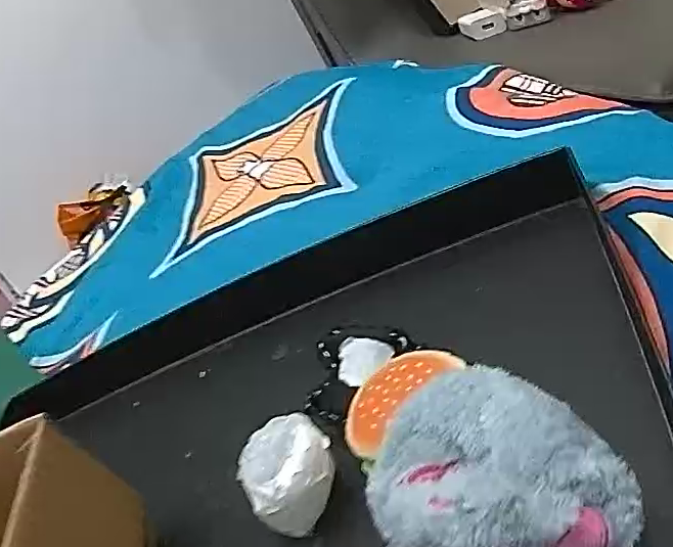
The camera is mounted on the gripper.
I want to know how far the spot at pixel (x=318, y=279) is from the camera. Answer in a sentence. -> It's roughly 16.8 in from the lens.
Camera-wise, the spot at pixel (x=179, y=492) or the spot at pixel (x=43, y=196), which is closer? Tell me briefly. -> Closer: the spot at pixel (x=179, y=492)
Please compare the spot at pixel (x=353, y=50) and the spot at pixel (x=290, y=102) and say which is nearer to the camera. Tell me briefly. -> the spot at pixel (x=290, y=102)
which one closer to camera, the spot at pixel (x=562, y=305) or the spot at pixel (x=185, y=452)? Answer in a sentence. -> The spot at pixel (x=562, y=305) is closer.
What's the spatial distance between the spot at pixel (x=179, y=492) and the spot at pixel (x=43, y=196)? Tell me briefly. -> approx 55.1 in
